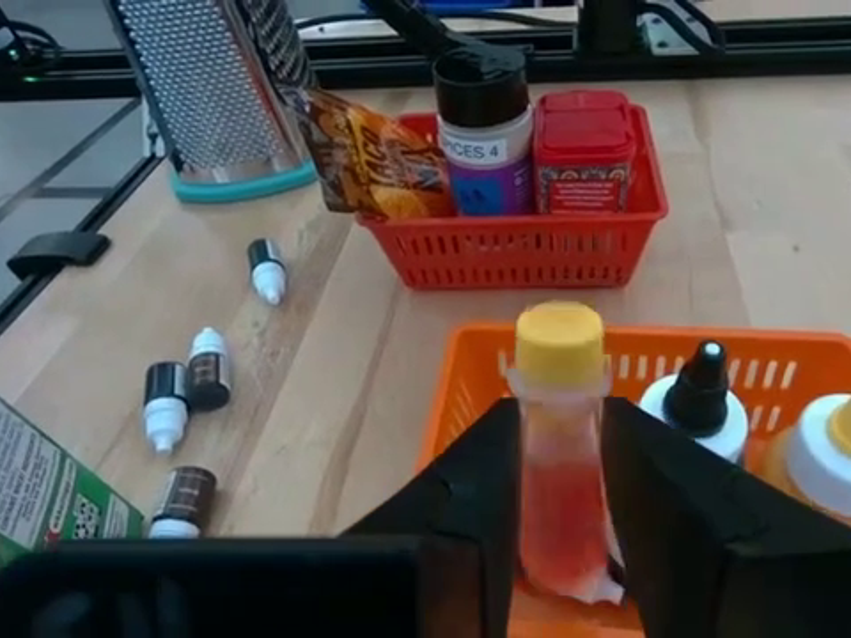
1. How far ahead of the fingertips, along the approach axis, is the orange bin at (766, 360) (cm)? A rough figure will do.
Approx. 10cm
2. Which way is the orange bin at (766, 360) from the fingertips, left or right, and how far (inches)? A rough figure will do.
3in to the right
